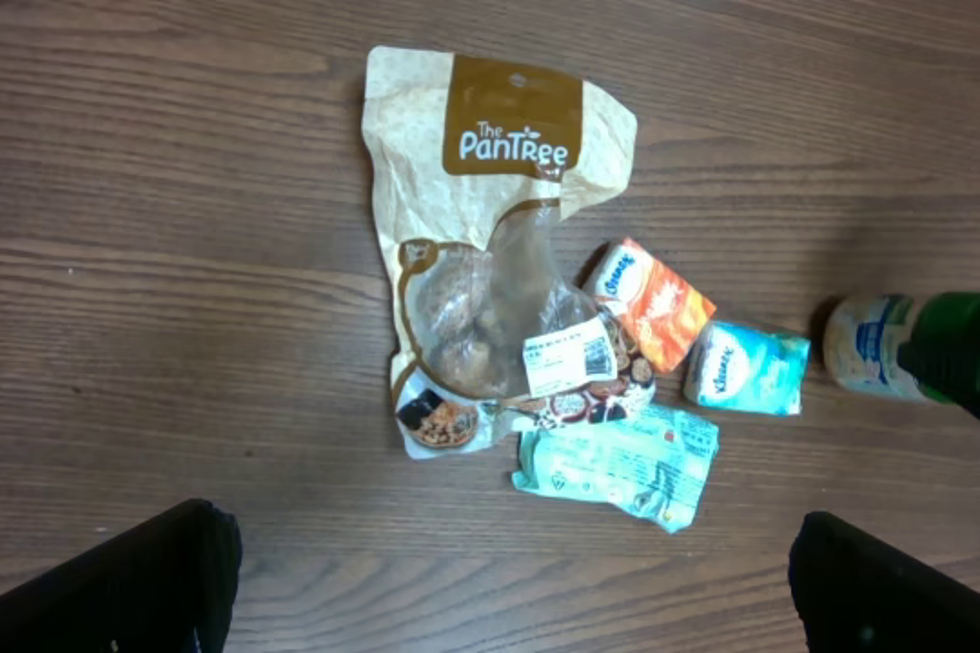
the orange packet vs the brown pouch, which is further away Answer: Probably the orange packet.
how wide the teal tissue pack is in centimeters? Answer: 5.3 cm wide.
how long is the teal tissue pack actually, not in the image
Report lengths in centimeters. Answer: Around 7.7 cm long.
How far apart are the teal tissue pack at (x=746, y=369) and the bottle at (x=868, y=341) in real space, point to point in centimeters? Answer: roughly 8.2 cm
